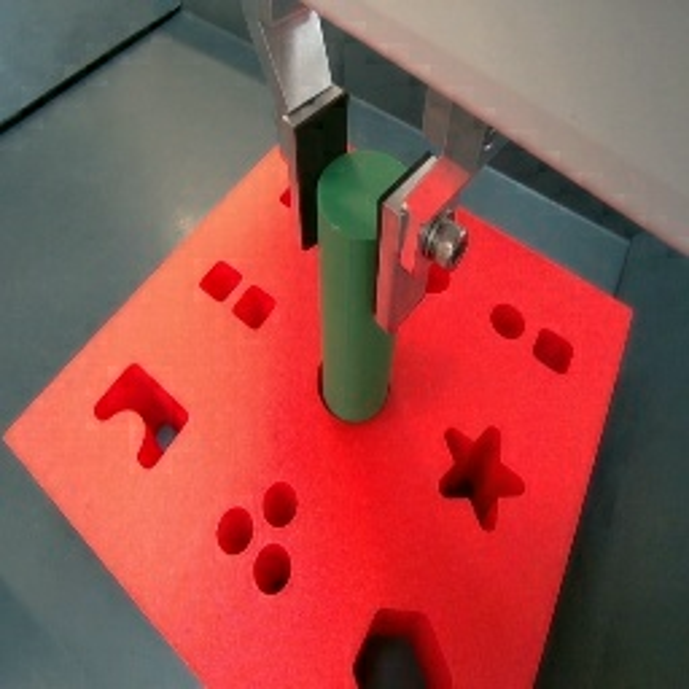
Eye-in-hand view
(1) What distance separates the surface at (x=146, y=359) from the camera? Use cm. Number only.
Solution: 21.2
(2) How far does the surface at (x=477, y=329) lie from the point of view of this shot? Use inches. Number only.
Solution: 8.7
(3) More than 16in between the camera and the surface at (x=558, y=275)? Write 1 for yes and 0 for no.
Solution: 0
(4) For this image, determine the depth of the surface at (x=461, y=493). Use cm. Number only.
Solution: 22.8
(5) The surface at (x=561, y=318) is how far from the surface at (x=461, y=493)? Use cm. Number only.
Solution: 8.9
